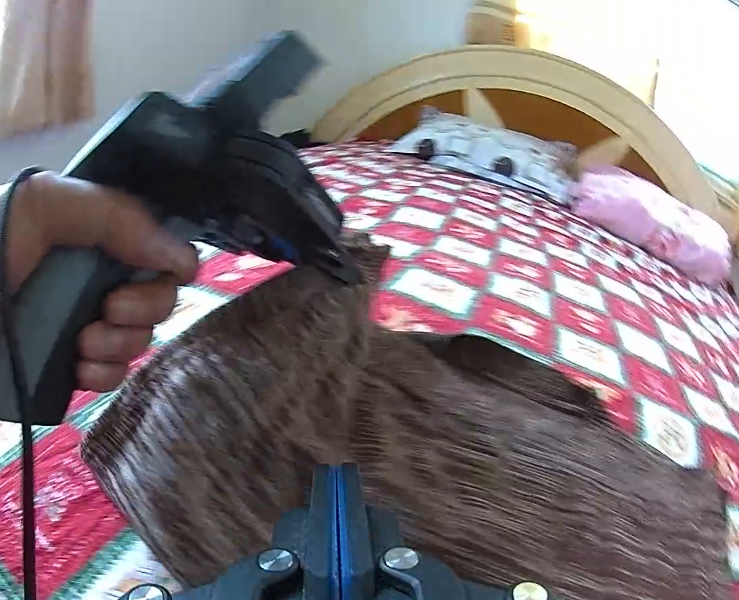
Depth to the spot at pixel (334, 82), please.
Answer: around 68.5 in
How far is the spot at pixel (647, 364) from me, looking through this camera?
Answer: around 16.5 in
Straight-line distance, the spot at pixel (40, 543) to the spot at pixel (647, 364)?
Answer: around 22.9 in
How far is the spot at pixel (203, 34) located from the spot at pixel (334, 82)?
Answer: around 25.9 in
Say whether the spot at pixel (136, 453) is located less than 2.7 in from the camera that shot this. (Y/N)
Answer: N
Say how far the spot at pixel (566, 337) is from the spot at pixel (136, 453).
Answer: around 16.7 in
